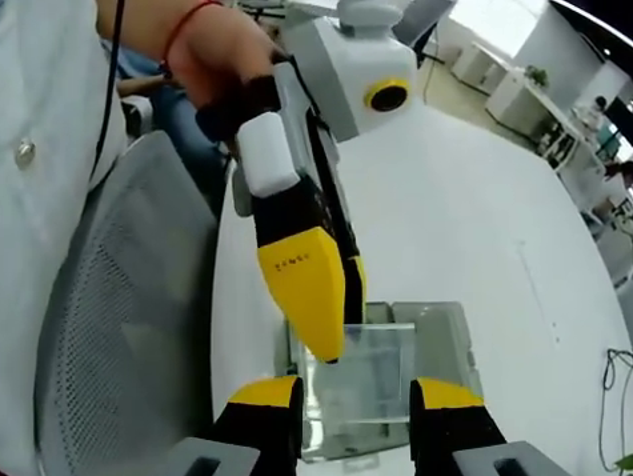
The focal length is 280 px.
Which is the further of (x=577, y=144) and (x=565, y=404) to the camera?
(x=577, y=144)

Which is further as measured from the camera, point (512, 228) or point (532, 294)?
point (512, 228)

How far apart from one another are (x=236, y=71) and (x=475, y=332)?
1.396 ft

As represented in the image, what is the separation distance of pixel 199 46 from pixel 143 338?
24.3 centimetres

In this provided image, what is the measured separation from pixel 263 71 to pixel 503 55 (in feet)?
18.205

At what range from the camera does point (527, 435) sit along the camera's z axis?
0.263 m

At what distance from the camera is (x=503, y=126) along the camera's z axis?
304.2 centimetres

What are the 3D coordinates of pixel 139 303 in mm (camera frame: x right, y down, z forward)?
(-170, 57, 224)

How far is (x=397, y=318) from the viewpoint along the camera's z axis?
30.9cm

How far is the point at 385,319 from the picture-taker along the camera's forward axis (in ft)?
0.981

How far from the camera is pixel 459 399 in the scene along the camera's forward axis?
0.247ft

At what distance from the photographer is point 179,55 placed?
0.465 feet

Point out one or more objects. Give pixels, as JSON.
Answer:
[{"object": "divider", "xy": [368, 375]}, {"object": "grey mesh chair", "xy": [129, 328]}]

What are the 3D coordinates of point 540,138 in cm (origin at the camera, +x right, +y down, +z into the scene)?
(326.8, -159.6, 305.2)

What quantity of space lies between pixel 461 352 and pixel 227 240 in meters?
0.335

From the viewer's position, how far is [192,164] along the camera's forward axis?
85.6 cm

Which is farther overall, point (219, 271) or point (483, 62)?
point (483, 62)

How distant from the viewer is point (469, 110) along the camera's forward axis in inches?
114.52
